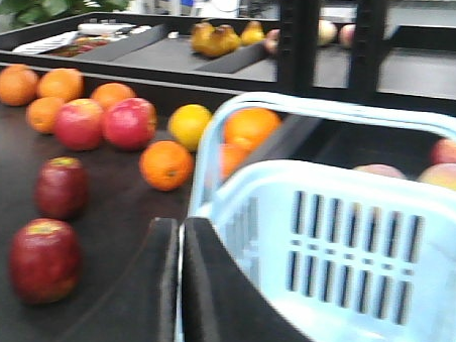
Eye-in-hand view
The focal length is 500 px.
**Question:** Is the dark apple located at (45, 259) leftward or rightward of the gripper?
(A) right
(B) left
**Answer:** B

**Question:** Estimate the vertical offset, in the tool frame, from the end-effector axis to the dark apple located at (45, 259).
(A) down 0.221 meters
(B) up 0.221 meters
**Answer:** A

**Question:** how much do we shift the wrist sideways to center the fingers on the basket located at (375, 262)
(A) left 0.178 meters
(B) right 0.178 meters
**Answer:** B

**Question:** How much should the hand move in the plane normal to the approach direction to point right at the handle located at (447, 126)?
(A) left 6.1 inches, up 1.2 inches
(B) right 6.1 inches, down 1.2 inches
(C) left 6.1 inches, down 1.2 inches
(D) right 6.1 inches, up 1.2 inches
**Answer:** B

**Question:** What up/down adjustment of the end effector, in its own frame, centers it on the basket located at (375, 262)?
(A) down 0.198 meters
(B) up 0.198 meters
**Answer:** A

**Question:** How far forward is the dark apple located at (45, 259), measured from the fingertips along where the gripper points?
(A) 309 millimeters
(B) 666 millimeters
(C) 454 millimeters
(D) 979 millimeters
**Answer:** A

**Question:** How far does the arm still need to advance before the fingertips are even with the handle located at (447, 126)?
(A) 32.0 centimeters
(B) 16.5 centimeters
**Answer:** B

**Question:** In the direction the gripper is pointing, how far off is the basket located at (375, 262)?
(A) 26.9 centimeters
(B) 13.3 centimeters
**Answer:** A

